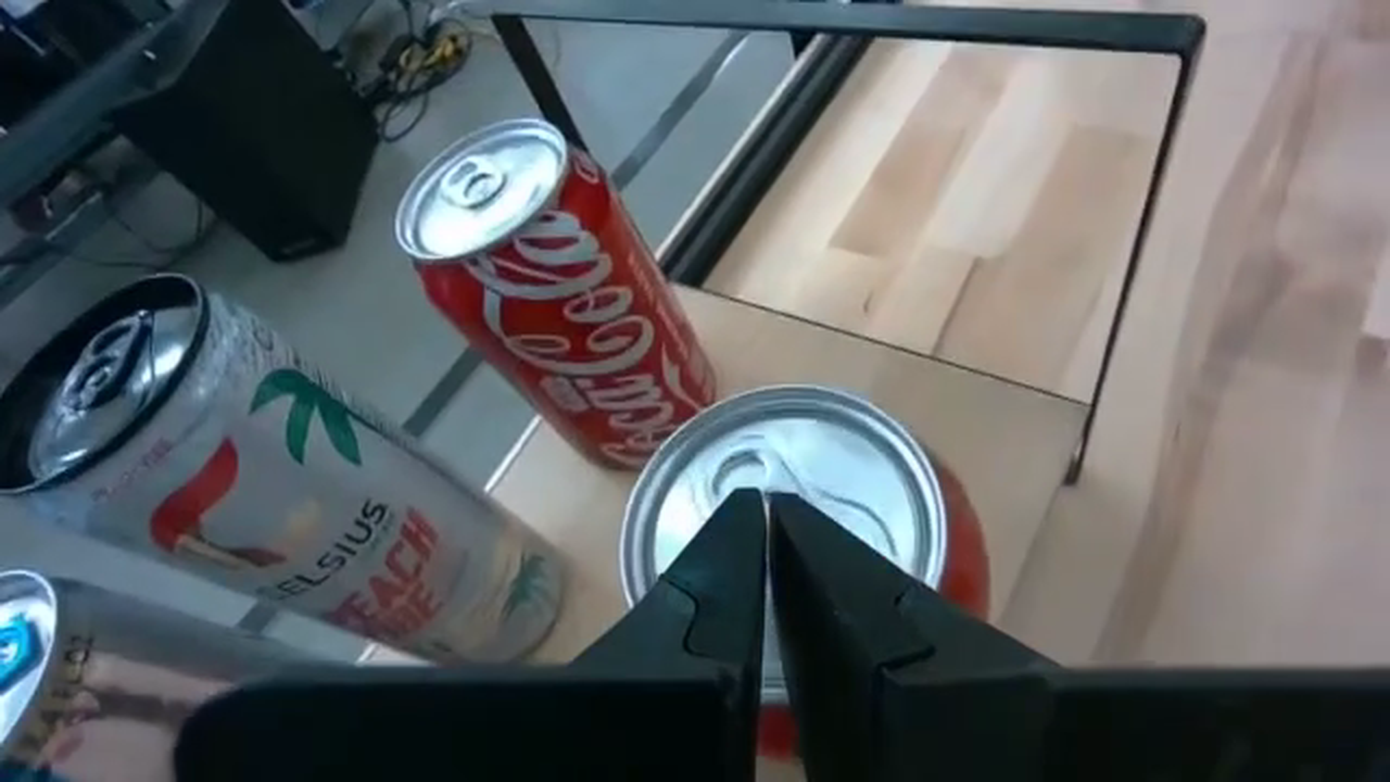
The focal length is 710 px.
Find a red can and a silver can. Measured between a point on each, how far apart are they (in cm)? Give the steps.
Red can: at (537, 270), depth ≈ 18.5 cm
Silver can: at (190, 448), depth ≈ 13.6 cm
Gap in the image plane ≈ 7.1 cm
Depth gap = 18.5 - 13.6 = 4.9 cm
Total distance = sqrt(gap in the image plane^2 + depth gap^2) = sqrt(7.1^2 + 4.9^2) = 8.6 cm
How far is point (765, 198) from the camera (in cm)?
39.9
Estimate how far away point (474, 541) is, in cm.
20.9
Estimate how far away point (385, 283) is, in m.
1.88
